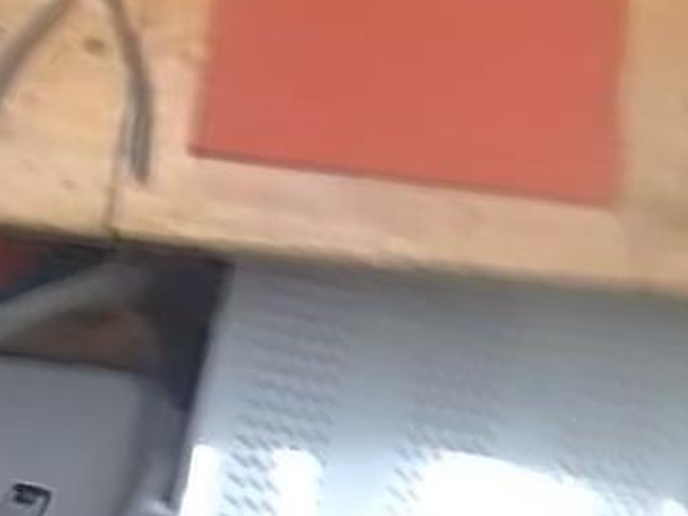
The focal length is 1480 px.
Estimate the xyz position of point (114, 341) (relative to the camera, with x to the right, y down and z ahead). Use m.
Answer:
(-0.218, 0.079, 1.397)

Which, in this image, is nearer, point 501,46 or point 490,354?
point 501,46

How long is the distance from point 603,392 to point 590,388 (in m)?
0.013

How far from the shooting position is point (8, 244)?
1145mm

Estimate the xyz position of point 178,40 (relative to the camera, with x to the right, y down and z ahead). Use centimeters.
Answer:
(-10.0, -13.1, 88.3)

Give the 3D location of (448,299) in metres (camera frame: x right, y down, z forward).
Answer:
(0.102, 0.040, 1.444)

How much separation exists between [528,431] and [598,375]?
0.086m

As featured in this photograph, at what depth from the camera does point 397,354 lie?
4.725 feet

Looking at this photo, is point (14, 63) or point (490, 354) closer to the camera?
point (14, 63)

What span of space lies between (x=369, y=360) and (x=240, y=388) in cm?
13.2

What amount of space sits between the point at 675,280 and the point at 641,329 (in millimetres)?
582

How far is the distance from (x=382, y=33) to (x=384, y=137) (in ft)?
0.241

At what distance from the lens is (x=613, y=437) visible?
1.425 m

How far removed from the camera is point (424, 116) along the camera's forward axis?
2.887ft

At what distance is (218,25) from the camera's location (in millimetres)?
890

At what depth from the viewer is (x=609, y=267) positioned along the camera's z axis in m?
0.858

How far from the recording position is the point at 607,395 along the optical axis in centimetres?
142.9

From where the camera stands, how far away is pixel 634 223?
33.96 inches

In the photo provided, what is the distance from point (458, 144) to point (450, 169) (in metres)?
0.018

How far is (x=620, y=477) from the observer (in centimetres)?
141.9
